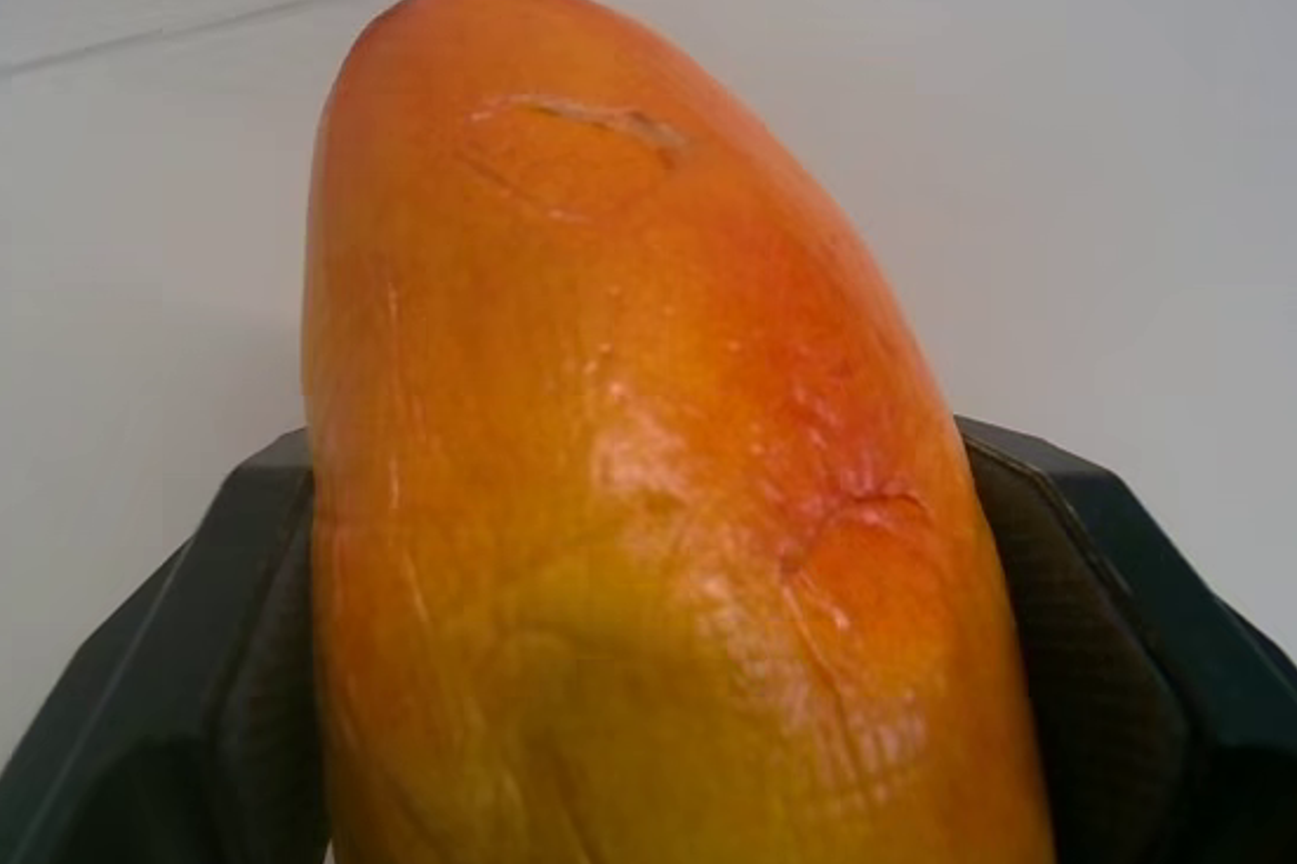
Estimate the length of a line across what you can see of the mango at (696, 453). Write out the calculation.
Real size ≈ 4.7 cm
Edge pixels: (315, 471), (957, 442)
Apparent size = √((957 − 315)² + (471 − 442)²) = 643 px
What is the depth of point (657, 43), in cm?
8.0
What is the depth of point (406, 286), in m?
0.063
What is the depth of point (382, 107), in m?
0.073
